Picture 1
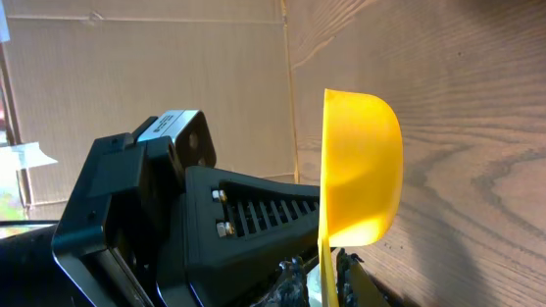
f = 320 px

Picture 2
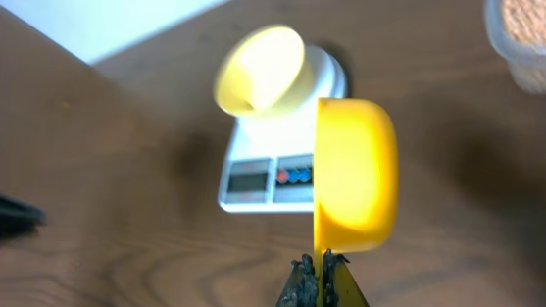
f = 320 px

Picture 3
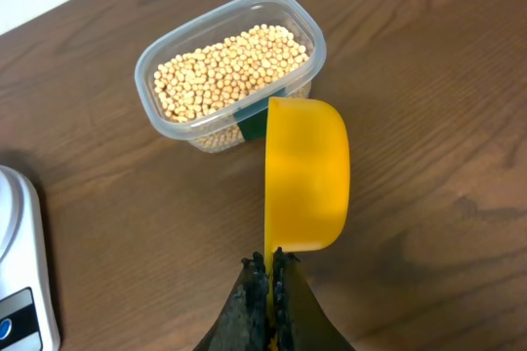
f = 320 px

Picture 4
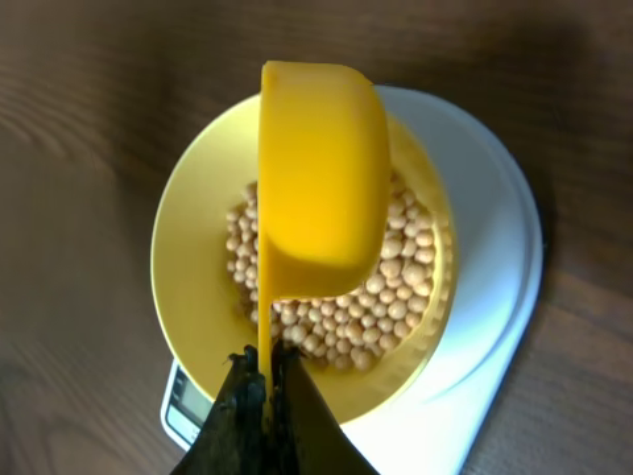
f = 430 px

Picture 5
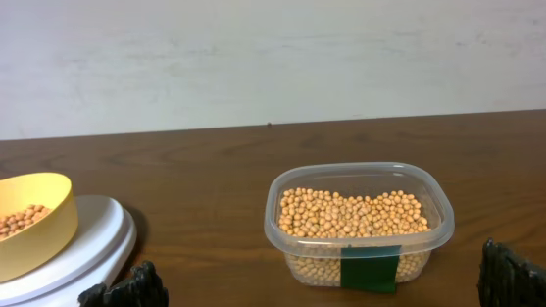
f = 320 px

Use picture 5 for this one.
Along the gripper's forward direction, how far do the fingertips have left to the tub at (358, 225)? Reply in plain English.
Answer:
16.9 centimeters ahead.
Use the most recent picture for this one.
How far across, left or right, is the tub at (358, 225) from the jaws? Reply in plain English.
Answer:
4.2 centimeters to the right or so.
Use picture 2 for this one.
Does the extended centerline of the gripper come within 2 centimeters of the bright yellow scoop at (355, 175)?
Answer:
no
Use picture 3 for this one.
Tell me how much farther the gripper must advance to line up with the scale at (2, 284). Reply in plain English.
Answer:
13.5 centimeters along the approach axis.
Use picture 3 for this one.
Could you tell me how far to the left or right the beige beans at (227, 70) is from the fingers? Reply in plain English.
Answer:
Around 3.3 centimeters to the left.
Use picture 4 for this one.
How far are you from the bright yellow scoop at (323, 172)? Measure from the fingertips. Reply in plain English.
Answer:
Estimated at 5.1 centimeters.
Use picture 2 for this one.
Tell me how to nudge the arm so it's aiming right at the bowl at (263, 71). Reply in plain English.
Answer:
It needs 6.2 centimeters to the left and 2.1 centimeters up.
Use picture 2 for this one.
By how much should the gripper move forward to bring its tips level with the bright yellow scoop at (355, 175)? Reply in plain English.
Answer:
Approx. 2.1 centimeters.
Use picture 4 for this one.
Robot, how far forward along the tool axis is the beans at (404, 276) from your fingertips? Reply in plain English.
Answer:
6.6 centimeters or so.
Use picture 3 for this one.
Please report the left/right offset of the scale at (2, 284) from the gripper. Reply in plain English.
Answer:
22.7 centimeters to the left, more or less.
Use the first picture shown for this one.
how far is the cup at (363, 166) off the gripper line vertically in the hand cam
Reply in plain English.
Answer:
Should be 3.0 centimeters up.
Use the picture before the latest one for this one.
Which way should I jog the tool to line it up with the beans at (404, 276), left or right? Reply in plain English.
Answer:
I'd say right.
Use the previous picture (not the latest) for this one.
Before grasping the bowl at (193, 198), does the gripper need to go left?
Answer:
yes
